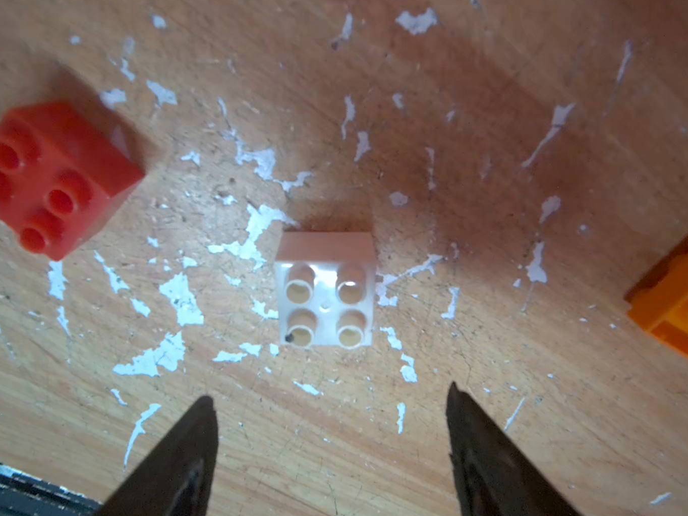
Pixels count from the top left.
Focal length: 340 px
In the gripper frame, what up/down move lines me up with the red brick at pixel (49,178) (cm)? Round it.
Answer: 5 cm up
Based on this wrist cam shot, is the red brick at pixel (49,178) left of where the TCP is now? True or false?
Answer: True
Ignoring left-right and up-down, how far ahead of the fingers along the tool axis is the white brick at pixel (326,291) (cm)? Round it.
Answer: Roughly 3 cm
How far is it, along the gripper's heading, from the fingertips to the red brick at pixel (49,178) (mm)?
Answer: Roughly 36 mm
